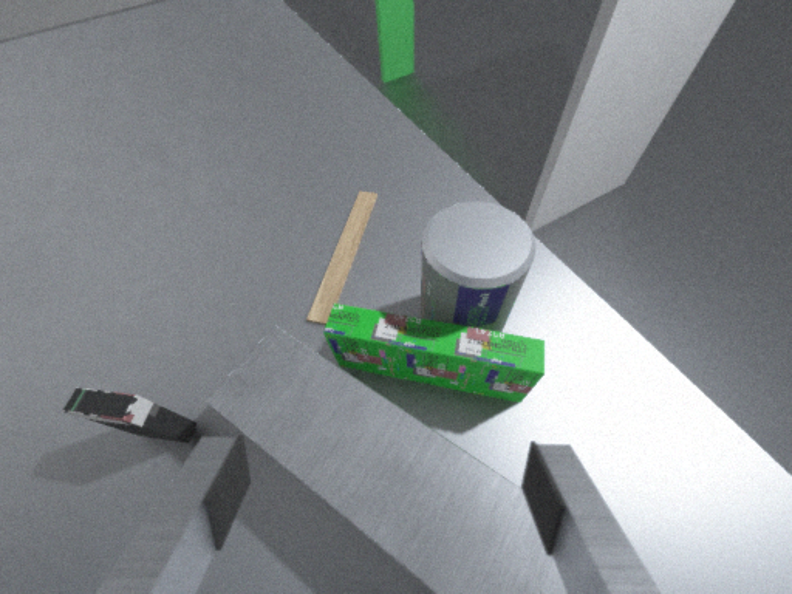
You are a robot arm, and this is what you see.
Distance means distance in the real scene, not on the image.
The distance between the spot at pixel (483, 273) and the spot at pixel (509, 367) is 0.065 m.
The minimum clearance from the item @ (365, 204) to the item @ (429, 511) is 0.034 m.
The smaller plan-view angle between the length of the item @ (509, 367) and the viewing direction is 73 degrees.
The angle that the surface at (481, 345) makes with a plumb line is 90 degrees.
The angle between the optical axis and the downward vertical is 32 degrees.
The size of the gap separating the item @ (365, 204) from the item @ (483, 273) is 0.080 m.
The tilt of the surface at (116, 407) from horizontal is 0 degrees.
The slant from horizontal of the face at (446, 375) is 90 degrees.
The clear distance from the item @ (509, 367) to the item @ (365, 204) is 0.024 m.
